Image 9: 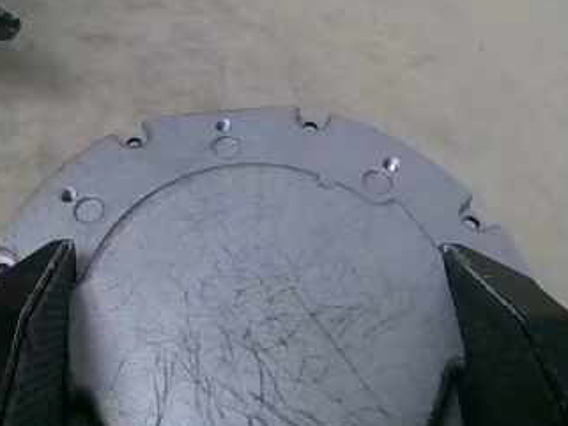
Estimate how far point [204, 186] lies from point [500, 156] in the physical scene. 66 millimeters
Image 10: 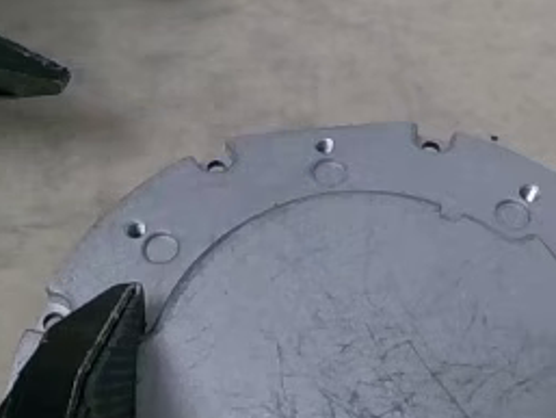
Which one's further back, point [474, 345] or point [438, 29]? point [438, 29]
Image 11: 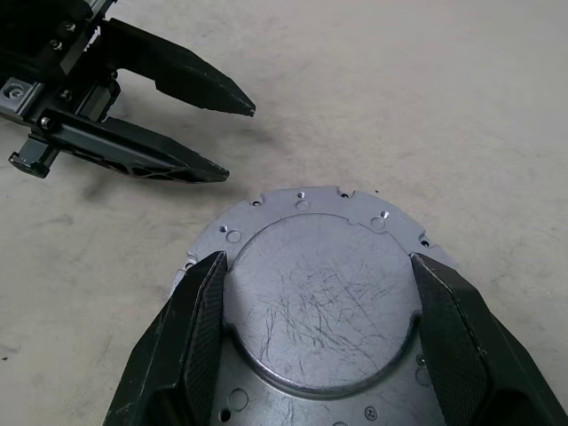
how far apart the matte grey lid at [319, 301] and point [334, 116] 114 millimeters
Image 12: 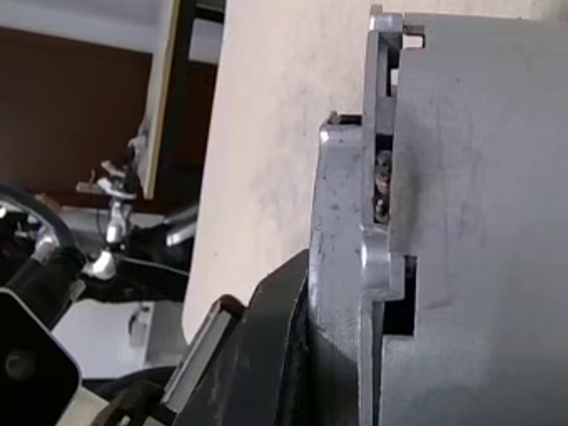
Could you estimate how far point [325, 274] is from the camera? 77 millimeters
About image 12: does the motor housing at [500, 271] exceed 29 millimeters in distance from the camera yes
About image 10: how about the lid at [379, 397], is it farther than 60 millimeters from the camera yes
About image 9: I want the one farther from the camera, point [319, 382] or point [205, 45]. point [205, 45]
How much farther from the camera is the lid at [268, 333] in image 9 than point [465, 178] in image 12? 32 millimeters
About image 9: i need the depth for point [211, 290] 101 millimeters
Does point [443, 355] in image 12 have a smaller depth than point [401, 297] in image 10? yes
